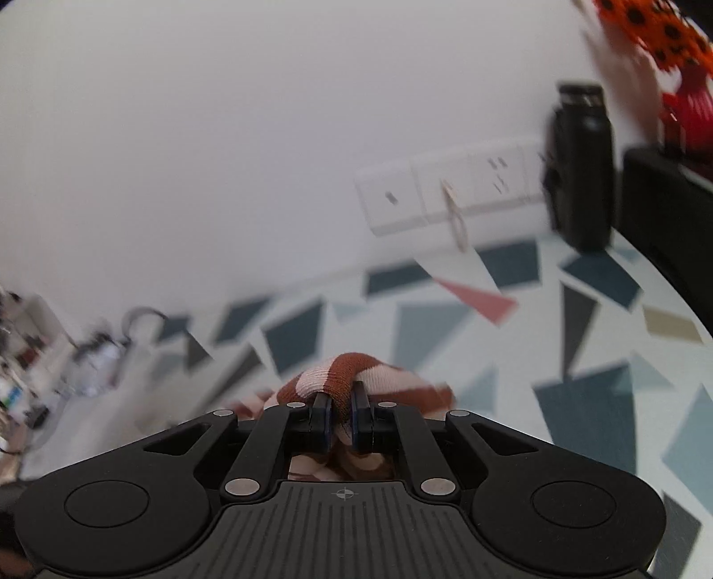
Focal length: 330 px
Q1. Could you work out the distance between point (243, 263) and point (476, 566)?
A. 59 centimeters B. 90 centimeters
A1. A

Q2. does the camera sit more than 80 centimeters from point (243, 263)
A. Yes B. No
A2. B

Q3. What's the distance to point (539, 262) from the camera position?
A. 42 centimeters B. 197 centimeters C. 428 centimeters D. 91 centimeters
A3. A

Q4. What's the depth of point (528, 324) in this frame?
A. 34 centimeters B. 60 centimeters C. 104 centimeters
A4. A

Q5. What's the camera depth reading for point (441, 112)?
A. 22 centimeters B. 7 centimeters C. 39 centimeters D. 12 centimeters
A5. C

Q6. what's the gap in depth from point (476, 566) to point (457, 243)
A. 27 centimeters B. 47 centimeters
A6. B

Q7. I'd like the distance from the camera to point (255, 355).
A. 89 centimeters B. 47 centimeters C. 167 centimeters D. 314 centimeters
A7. B

